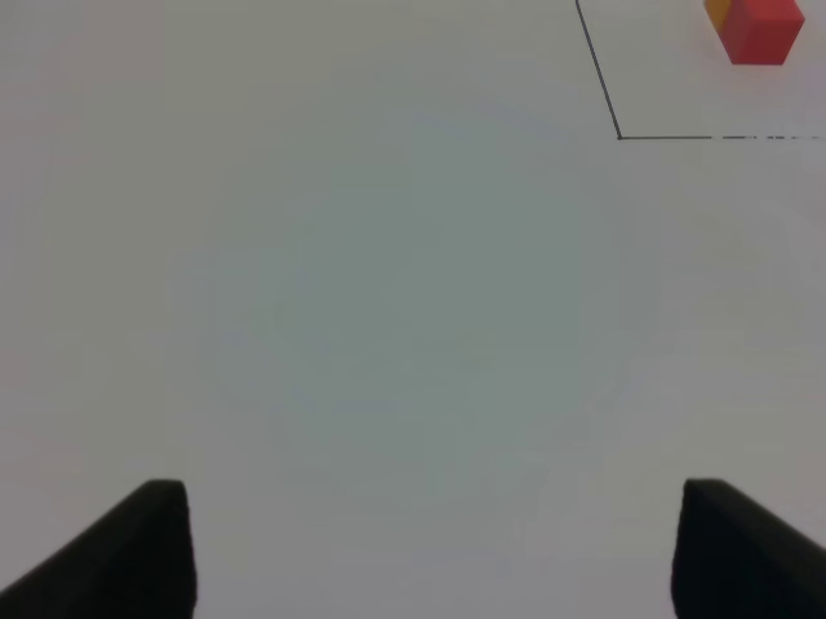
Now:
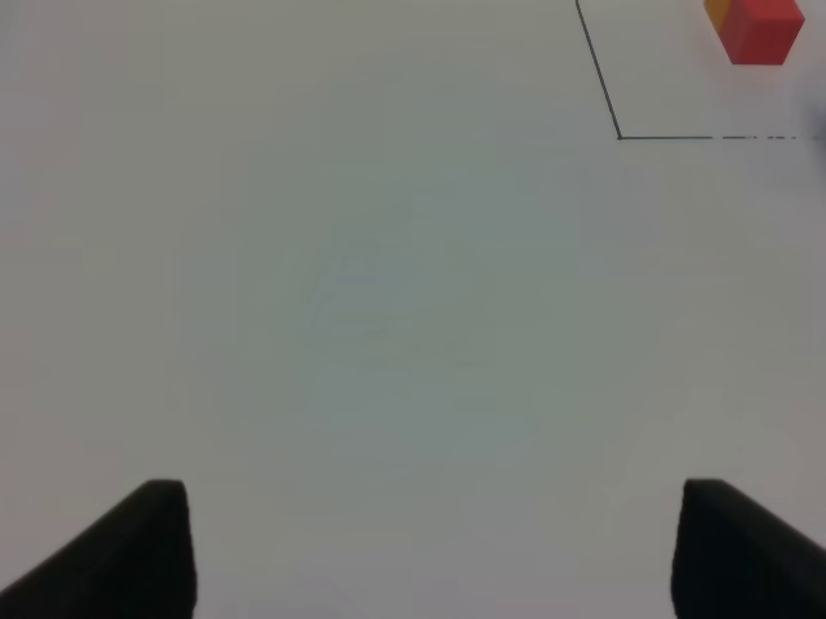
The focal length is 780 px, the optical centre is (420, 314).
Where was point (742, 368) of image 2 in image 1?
[742, 368]
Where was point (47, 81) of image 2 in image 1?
[46, 81]
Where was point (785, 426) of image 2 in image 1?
[784, 426]
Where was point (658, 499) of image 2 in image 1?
[658, 499]
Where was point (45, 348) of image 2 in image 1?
[46, 348]
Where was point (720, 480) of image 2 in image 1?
[721, 480]
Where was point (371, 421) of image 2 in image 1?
[371, 421]
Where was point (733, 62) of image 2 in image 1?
[733, 62]
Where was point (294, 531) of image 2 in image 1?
[295, 531]
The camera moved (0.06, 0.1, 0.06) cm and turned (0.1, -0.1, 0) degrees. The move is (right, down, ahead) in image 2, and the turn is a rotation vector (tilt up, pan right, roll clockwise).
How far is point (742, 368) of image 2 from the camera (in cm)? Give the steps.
In image 1: (742, 368)
Lens distortion: small
Without the rotation = (742, 368) rotated by (-0.1, 0.1, 0) degrees = (744, 369)
Disparity in x = 744 - 742 = 2 px, too small to triangulate
Estimated depth ~ 41.8 cm
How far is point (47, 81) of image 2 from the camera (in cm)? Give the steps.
In image 1: (46, 81)
Lens distortion: small
Without the rotation = (46, 81) rotated by (-0.1, 0.1, 0) degrees = (48, 83)
Disparity in y = 83 - 81 = 2 px, too small to triangulate
Estimated depth ~ 52.7 cm
